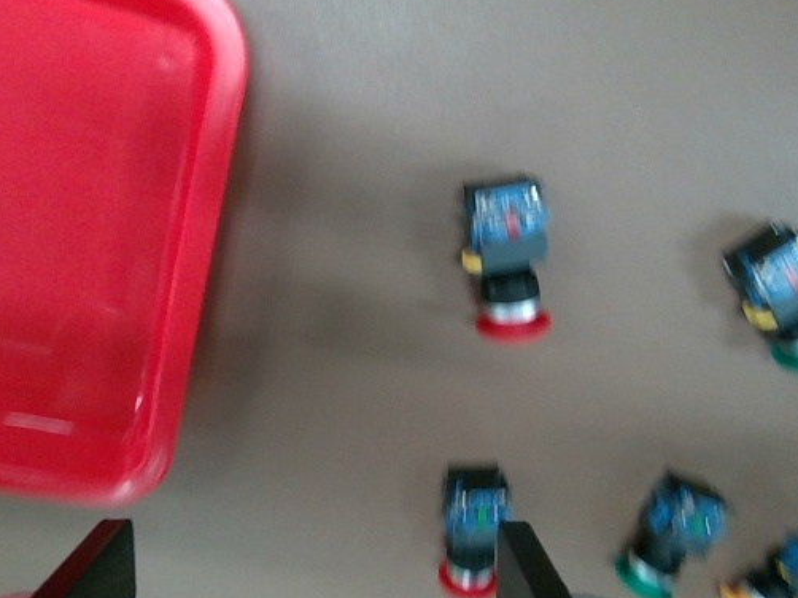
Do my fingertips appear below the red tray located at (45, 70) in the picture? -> yes
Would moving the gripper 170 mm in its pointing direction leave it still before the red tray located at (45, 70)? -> no
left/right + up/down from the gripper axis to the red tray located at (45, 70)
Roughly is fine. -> 13 cm to the left; 15 cm up
